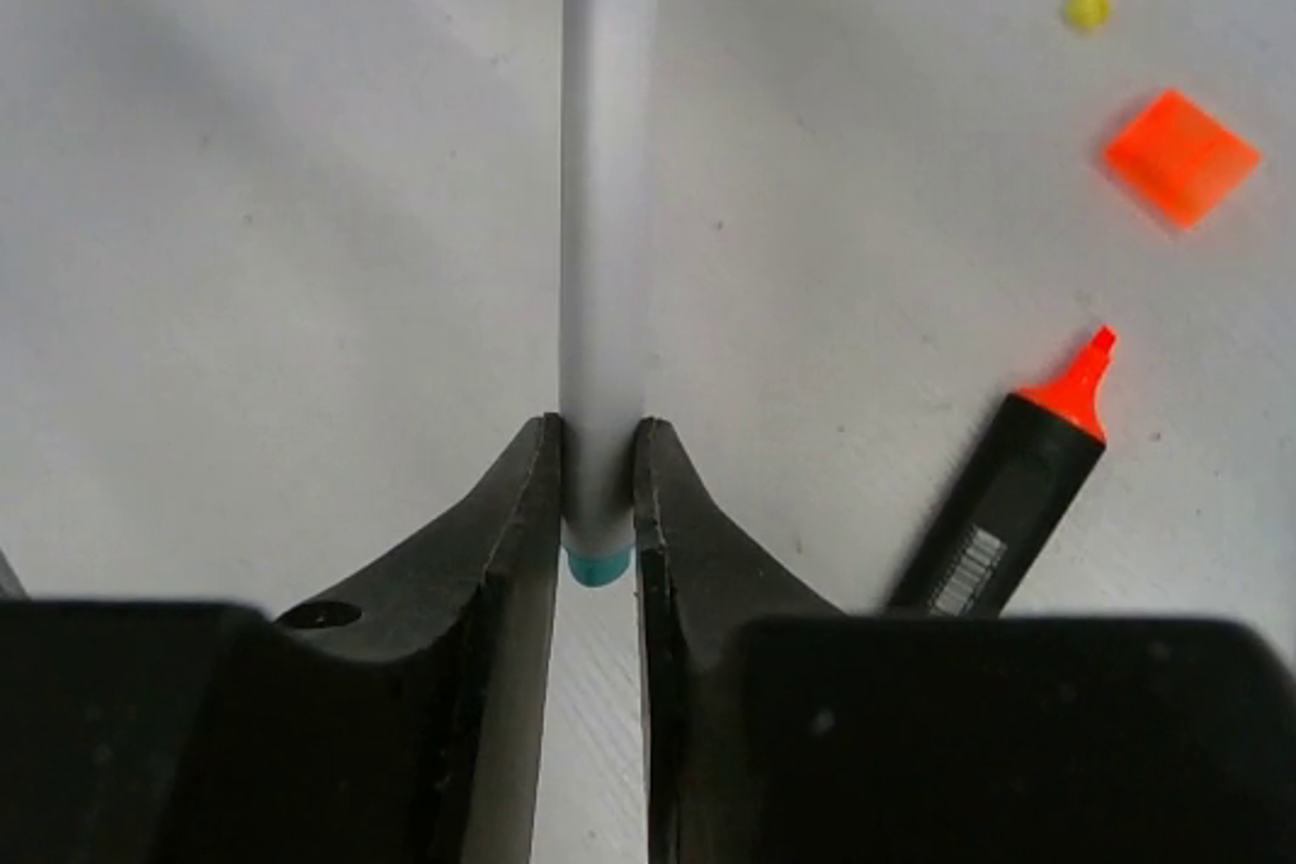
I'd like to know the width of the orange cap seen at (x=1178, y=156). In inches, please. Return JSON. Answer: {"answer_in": 1.2}
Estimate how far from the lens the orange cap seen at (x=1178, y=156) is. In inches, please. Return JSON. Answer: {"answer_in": 9.8}
